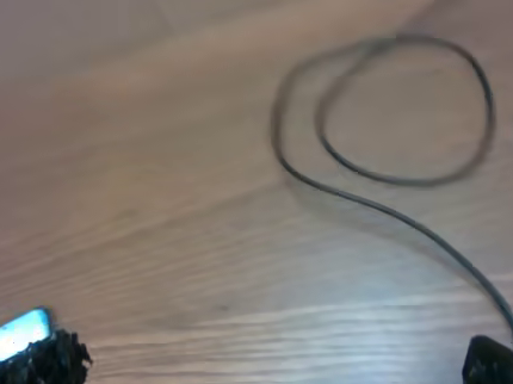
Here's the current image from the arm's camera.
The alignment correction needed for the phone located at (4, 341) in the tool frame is 10 inches to the left and 7 inches down.
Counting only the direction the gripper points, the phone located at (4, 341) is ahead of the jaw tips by 8 inches.
